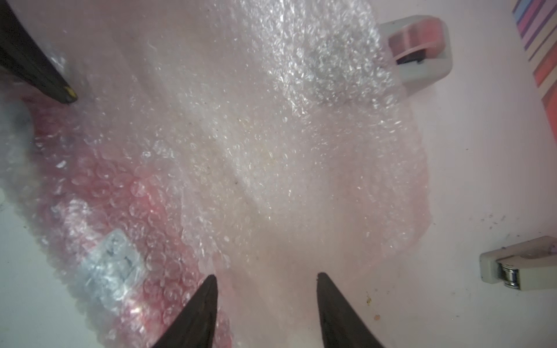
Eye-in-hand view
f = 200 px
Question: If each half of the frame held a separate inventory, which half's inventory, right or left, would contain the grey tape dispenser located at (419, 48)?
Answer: right

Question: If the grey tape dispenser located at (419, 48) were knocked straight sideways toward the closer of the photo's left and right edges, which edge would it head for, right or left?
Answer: right

